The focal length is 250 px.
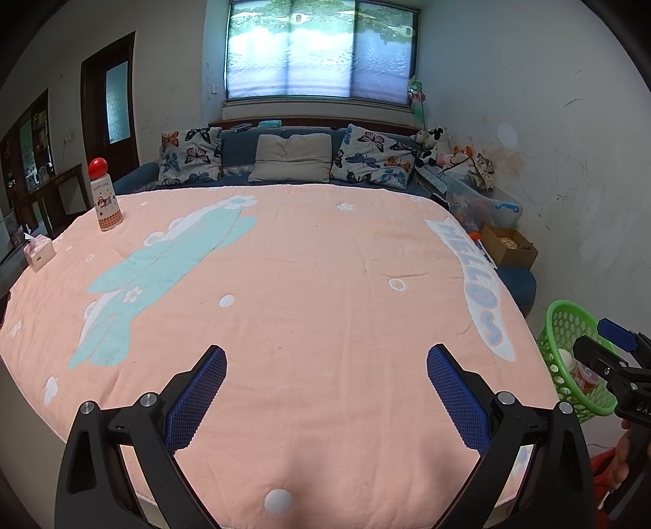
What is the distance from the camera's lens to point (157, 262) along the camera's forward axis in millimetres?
369

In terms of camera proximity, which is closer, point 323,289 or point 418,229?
point 323,289

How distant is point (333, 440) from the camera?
0.18 m

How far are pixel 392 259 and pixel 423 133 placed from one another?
186.4cm

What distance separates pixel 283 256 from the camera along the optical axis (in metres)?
0.39

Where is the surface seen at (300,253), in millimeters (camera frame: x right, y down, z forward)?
(-39, -38, 397)

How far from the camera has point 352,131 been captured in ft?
5.54

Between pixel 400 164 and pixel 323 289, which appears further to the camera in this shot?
pixel 400 164

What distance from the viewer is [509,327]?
0.29 metres

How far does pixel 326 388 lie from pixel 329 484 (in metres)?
0.09

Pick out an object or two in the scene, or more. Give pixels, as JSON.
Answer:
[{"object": "tissue box", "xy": [39, 254]}]

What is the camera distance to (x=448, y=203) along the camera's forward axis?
1.30 m

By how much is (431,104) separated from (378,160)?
3.229 feet

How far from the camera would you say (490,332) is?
0.28 metres

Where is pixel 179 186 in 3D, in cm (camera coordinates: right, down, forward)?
(-114.5, -71.6, 164.3)

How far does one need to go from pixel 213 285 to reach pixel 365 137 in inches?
70.27

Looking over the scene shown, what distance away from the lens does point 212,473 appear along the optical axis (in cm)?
14.3

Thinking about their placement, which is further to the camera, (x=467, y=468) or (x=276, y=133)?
(x=276, y=133)
